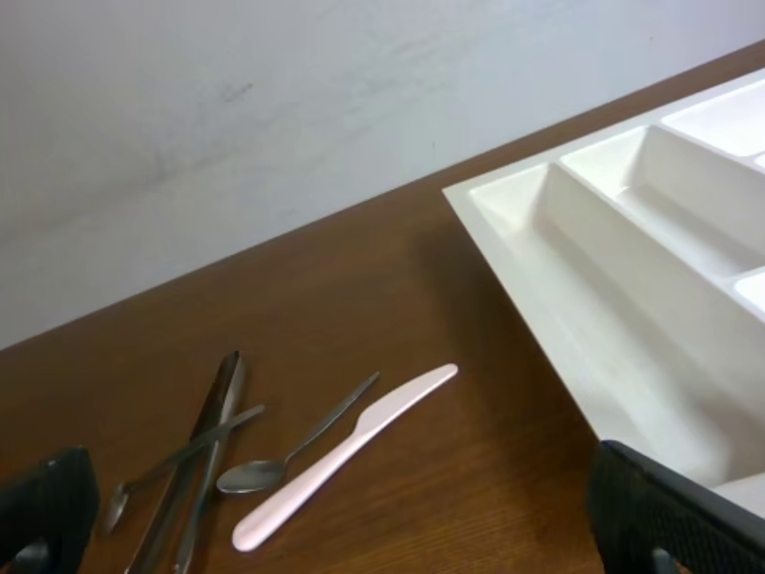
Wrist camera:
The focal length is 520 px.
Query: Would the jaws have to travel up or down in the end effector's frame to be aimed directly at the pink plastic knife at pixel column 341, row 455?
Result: Down.
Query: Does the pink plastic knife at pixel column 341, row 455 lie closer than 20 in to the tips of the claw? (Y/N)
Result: Y.
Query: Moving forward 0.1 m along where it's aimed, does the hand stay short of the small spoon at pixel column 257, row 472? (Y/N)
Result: Y.
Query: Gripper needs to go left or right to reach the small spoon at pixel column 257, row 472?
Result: left
